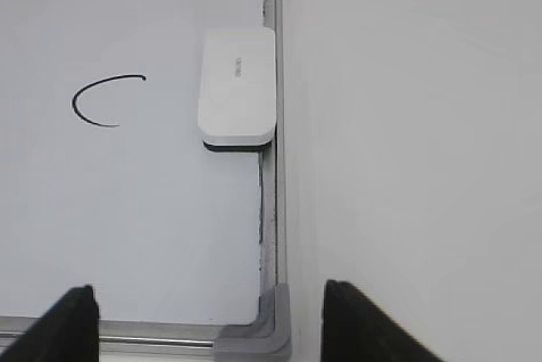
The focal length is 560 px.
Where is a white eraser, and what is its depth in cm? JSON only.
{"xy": [236, 104], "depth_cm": 43.7}
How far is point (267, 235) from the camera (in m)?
0.384
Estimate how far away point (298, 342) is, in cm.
34.8
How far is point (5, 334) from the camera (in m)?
0.350
